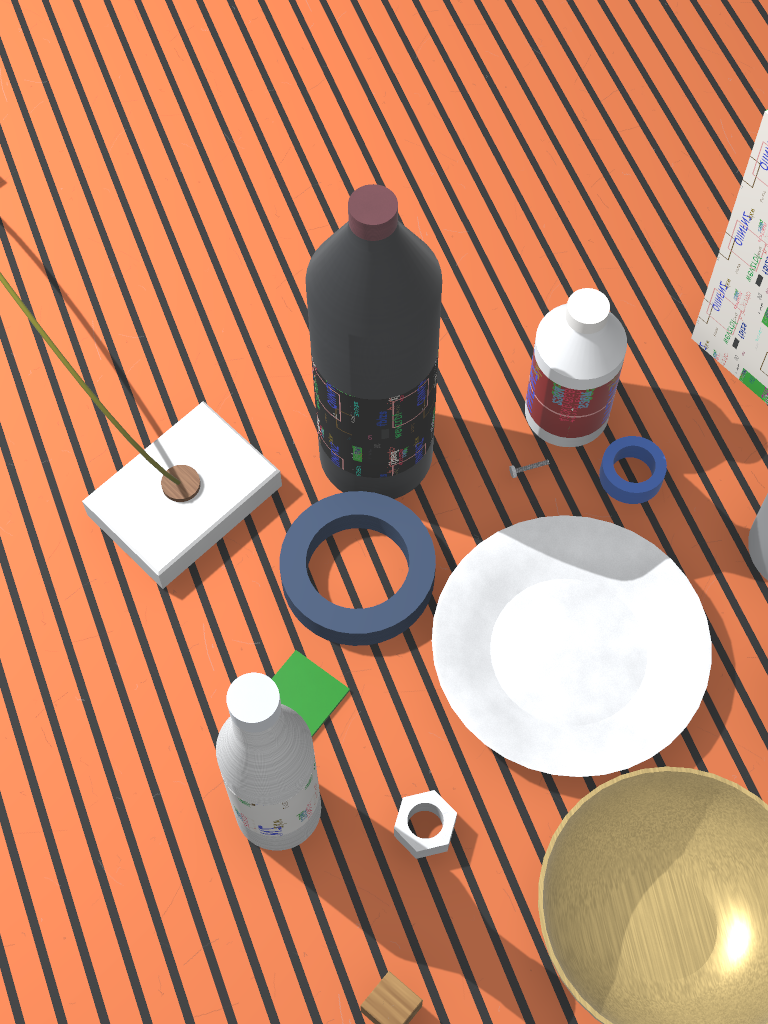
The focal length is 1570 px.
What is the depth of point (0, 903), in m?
1.065
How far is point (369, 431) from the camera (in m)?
1.099
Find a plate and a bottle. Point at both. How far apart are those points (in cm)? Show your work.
Plate: pixel (571, 646), depth ≈ 114.2 cm
Bottle: pixel (374, 348), depth ≈ 100.1 cm
Difference across the image ≈ 24.7 cm
Depth difference = 114.2 - 100.1 = 14.1 cm
Straight-line distance = sqrt(difference across the image^2 + depth difference^2) = sqrt(24.7^2 + 14.1^2) = 28.4 cm
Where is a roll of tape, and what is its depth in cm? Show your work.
Location: (345, 518)
Opposite edges: (280, 568), (435, 568)
Span in pixels = 435 - 280 = 155 px
True span ≈ 11.3 cm
Distance = focal length * true span / span in pixels = 1570 * 11.3 / 155 = 114.5 cm
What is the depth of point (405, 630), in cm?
115.2
